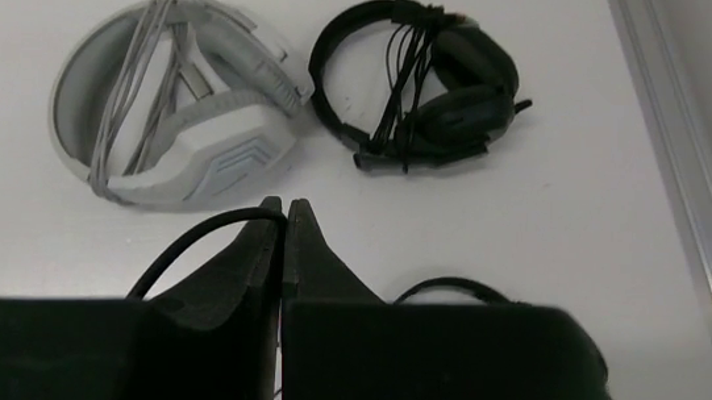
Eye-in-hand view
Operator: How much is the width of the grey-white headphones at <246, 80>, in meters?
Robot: 0.186 m
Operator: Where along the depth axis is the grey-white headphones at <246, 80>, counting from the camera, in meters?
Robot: 0.411 m
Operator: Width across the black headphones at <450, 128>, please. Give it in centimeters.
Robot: 15.4 cm
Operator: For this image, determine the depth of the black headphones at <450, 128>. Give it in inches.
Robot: 16.7 in
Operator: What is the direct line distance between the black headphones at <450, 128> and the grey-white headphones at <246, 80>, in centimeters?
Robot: 17.0 cm
